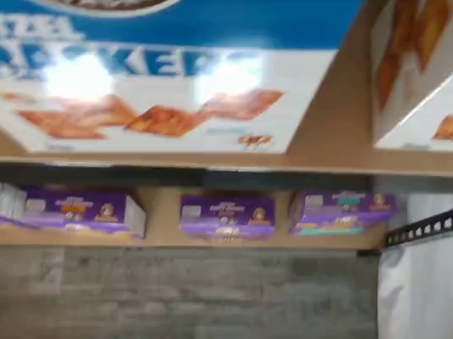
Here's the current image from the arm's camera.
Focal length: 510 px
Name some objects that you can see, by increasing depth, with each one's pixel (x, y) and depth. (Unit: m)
purple snack box: [114, 214]; 0.725 m
purple snack box: [206, 216]; 0.730 m
purple snack box: [342, 212]; 0.745 m

